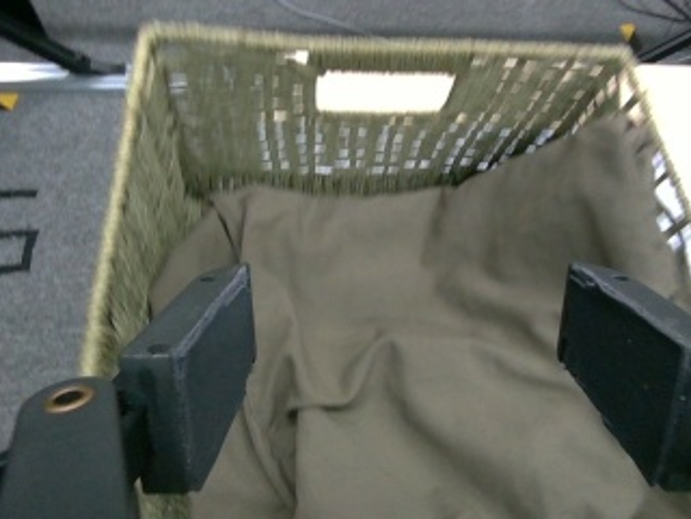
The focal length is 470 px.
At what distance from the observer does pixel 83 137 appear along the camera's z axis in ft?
3.711

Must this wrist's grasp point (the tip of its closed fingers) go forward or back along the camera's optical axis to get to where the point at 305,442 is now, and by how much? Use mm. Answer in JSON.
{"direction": "forward", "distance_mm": 118}

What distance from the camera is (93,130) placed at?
3.748ft

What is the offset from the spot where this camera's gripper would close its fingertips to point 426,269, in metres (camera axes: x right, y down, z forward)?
(0.039, -0.001, 0.201)

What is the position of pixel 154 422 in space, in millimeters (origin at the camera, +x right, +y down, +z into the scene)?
(-27, 24, 69)

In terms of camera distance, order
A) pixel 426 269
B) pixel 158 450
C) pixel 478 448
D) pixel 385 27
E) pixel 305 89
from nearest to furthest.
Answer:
pixel 158 450
pixel 478 448
pixel 305 89
pixel 426 269
pixel 385 27

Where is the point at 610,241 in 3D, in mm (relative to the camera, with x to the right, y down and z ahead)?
(140, -10, 240)

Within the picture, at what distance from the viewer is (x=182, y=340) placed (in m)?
0.070

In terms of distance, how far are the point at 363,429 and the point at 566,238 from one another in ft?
0.511

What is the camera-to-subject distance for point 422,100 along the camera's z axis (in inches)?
15.94

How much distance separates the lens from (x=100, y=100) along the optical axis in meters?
1.180

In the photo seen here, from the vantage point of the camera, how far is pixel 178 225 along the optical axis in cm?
28.6

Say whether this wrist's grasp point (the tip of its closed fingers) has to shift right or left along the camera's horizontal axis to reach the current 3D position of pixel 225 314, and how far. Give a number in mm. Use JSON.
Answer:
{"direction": "left", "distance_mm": 37}

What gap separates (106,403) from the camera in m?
0.063

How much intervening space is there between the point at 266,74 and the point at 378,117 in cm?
7.5

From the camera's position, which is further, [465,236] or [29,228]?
[29,228]

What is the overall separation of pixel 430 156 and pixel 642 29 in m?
1.663

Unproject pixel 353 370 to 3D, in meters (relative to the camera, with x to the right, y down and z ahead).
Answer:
(0.005, 0.062, 0.261)

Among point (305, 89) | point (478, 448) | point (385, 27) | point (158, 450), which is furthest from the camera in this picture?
point (385, 27)

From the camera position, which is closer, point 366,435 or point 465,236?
point 366,435

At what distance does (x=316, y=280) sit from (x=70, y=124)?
1.104m

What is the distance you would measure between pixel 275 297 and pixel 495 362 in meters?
0.135

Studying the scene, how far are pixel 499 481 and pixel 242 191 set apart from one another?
232mm

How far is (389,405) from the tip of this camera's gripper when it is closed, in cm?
15.4

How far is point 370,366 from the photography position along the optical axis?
10.24 inches

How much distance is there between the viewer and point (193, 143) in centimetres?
29.4

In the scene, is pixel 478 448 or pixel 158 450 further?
pixel 478 448
